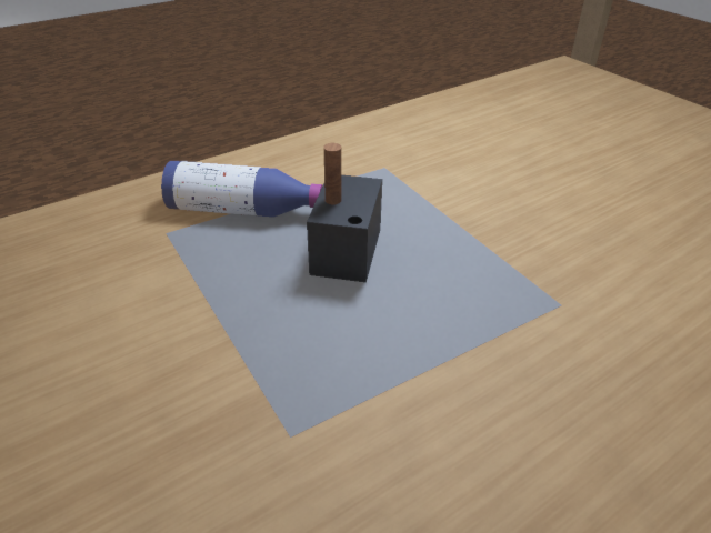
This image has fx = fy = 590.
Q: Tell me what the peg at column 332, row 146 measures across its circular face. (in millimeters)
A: 19 millimetres
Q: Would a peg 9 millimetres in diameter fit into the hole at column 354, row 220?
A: yep
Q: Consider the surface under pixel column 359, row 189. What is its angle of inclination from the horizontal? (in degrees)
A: 0 degrees
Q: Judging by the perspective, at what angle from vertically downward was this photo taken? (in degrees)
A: 51 degrees
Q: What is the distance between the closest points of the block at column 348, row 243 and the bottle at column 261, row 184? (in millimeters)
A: 12 millimetres
